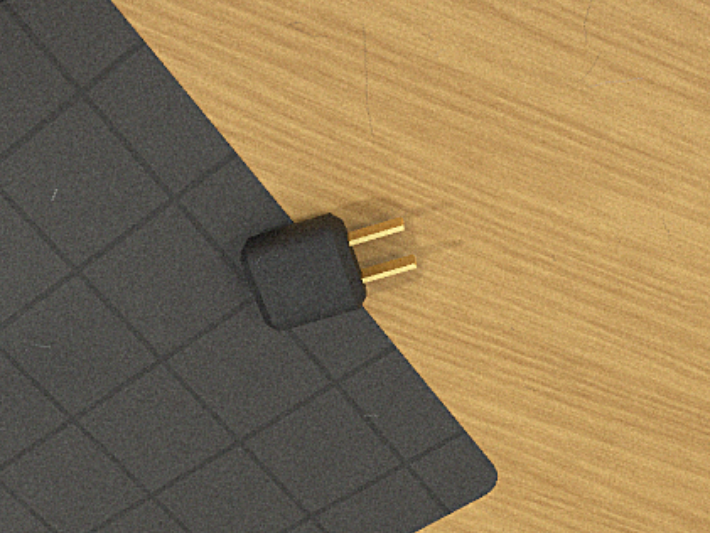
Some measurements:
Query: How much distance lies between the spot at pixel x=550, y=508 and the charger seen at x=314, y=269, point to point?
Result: 131 mm
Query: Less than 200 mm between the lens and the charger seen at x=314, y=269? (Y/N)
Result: N
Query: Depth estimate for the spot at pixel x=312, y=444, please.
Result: 293 mm
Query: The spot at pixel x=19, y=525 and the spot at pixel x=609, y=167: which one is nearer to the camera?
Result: the spot at pixel x=609, y=167
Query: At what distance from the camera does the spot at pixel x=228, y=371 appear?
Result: 280 mm
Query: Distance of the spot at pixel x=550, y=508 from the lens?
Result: 308 mm
